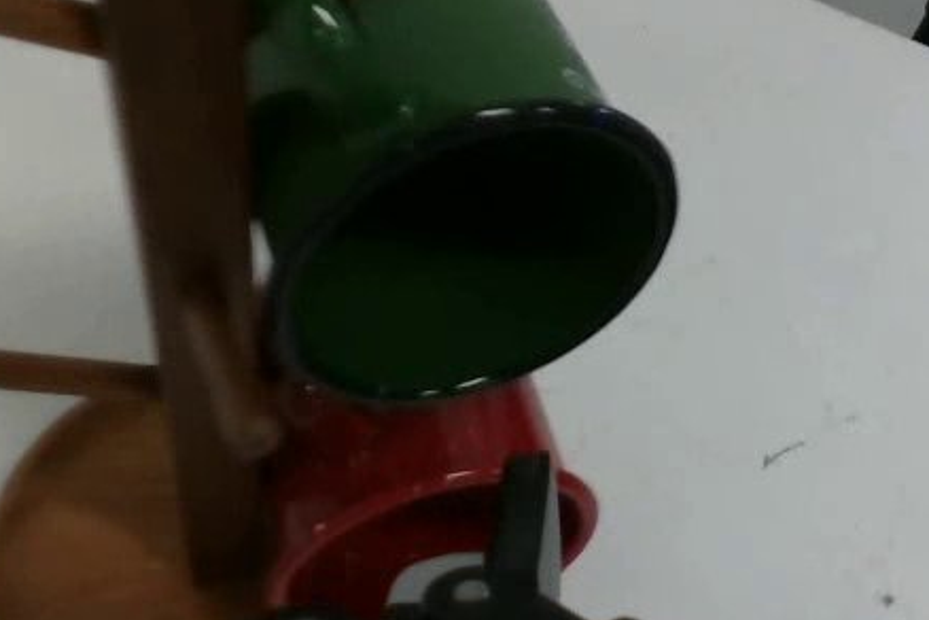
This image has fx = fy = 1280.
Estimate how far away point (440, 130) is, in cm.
22.9
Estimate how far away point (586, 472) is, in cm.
50.1
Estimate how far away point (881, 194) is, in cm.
61.6
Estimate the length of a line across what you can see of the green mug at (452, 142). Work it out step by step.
True size ≈ 7.9 cm
Edge pixels: (254, 154), (650, 132)
Apparent size = √((650 − 254)² + (154 − 132)²) = 397 px
